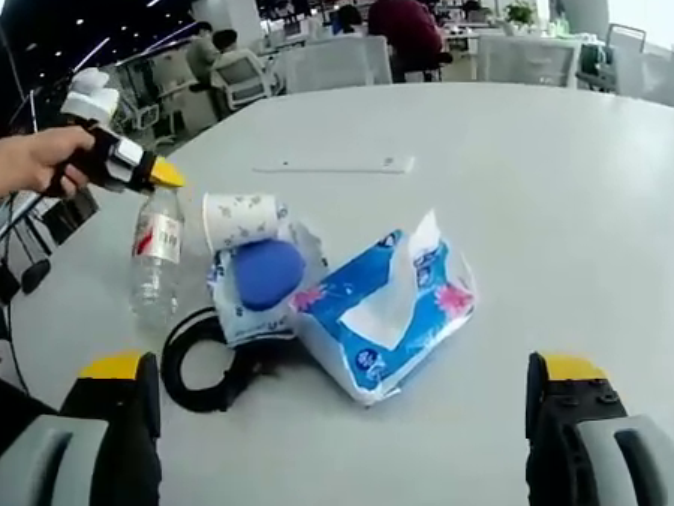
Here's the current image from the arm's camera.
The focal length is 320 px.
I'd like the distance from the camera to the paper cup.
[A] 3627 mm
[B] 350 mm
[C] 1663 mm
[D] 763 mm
B

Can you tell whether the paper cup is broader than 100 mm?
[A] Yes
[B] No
B

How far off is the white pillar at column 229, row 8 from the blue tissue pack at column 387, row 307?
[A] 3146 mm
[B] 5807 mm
B

